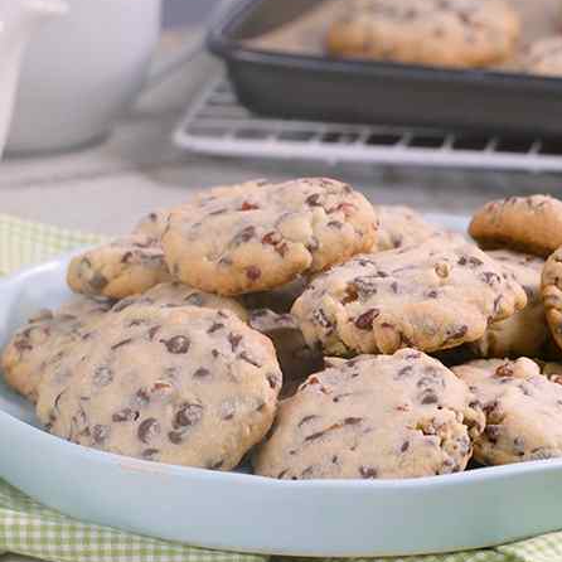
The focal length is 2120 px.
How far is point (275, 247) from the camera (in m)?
0.667
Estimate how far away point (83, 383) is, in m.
0.644
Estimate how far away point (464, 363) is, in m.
0.679
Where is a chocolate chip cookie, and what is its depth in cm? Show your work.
Position in the image: (168, 387)
Opposite edges: (39, 397), (279, 382)
Span in the image = sqrt((279 - 39)**2 + (397 - 382)**2) = 240 px
True span ~ 7.2 cm
Depth = focal length * true span / span in the image = 2120 * 7.2 / 240 = 63.6 cm
